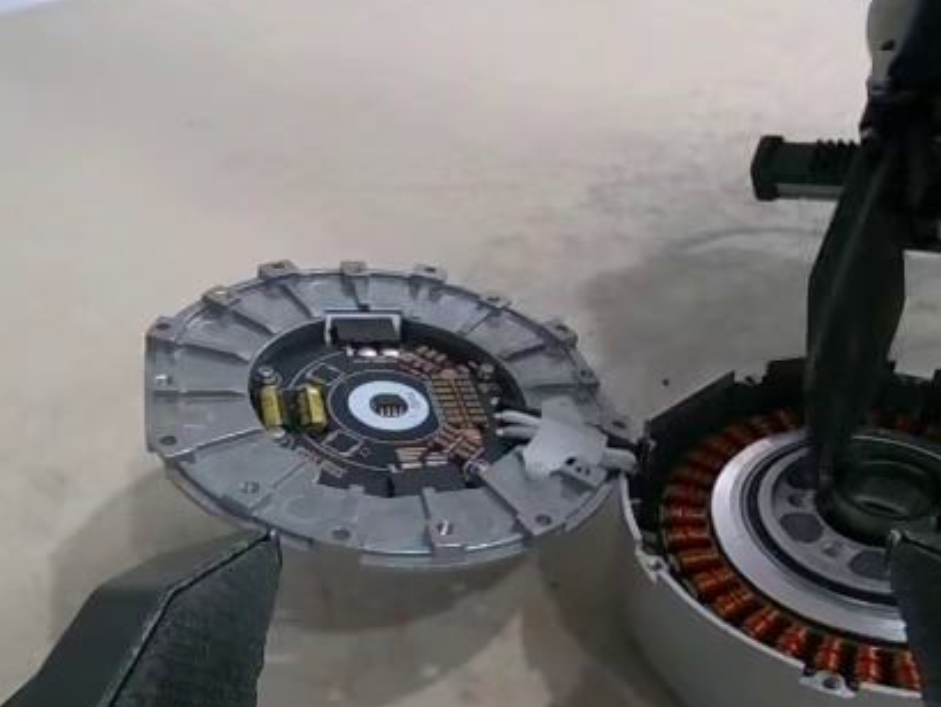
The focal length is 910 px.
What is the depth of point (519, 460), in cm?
16.5
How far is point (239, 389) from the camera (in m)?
0.165
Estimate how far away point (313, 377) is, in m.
0.174
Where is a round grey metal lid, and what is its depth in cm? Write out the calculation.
Position in the image: (384, 416)
Opposite edges: (148, 399), (626, 431)
Span in the image = sqrt((626 - 148)**2 + (431 - 399)**2) = 479 px
Real span ~ 8.8 cm
Distance = focal length * real span / span in the image = 910 * 8.8 / 479 = 16.7 cm
